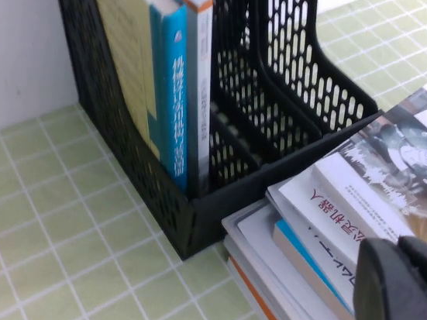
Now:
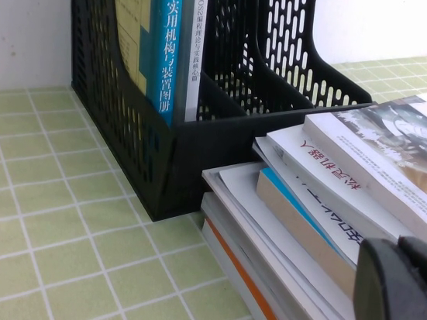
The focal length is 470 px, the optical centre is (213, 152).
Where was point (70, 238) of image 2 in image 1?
[114, 295]
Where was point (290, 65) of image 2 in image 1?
[294, 55]
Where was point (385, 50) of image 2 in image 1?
out of view
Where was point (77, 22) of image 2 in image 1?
[74, 58]
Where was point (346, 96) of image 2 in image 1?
[352, 98]
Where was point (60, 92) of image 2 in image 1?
[70, 115]
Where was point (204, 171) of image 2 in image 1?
[223, 220]
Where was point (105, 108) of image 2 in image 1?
[119, 145]
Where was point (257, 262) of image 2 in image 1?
[280, 310]
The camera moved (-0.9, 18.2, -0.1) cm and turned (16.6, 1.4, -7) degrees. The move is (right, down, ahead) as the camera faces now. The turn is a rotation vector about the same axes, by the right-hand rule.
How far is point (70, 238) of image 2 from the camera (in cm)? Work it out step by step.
Match in image 1: (114, 295)
Lens distortion: small
Corrected for the turn = (114, 295) rotated by (-16.6, -1.4, 7) degrees = (58, 448)
Shift in y = 448 - 238 = 210 px
Pixels from centre = 448 - 152 = 296 px
Depth = (focal length × move down - pixels from centre × move ahead) / shift = (470 × 18.2 - 296 × (-0.1)) / 210 = (8554 - (-29.6)) / 210 = 8583.6 / 210 = 40.9 cm
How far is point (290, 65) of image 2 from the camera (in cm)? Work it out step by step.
Match in image 1: (294, 55)
Lens distortion: small
Corrected for the turn = (294, 55) rotated by (-16.6, -1.4, 7) degrees = (284, 202)
Shift in y = 202 - 65 = 137 px
Pixels from centre = 202 - 152 = 50 px
Depth = (focal length × move down - pixels from centre × move ahead) / shift = (470 × 18.2 - 50 × (-0.1)) / 137 = (8554 - (-5)) / 137 = 8559 / 137 = 62.5 cm
